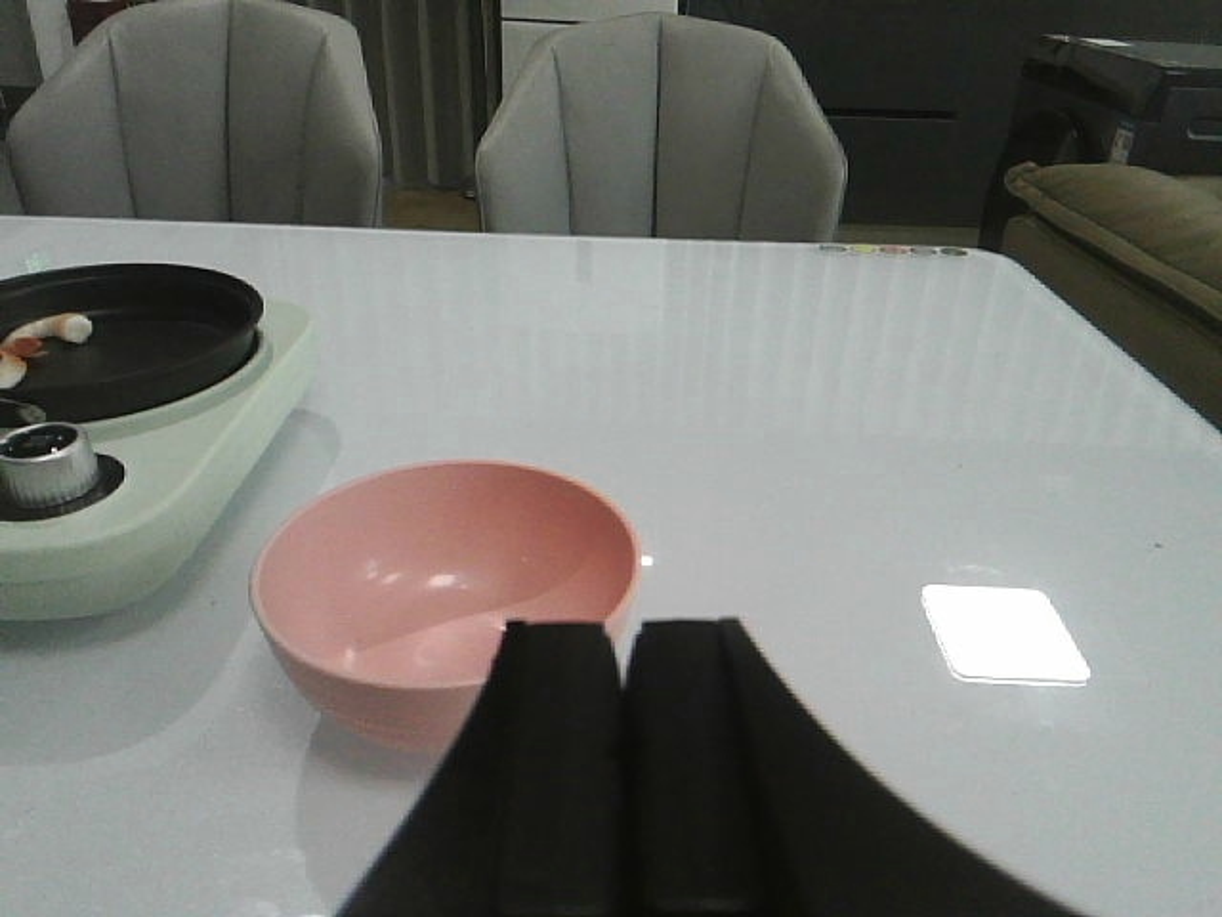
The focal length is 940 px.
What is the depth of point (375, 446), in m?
0.52
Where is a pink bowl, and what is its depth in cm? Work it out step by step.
Position in the image: (388, 587)
Endpoints: (291, 676), (589, 490)
Size in pixels = √((589 − 291)² + (676 − 490)²) = 351 px
Actual size ≈ 13.0 cm
Depth = focal length × actual size / size in pixels = 940 × 13.0 / 351 = 34.8 cm
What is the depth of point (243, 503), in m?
0.47
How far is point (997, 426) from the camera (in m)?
0.56
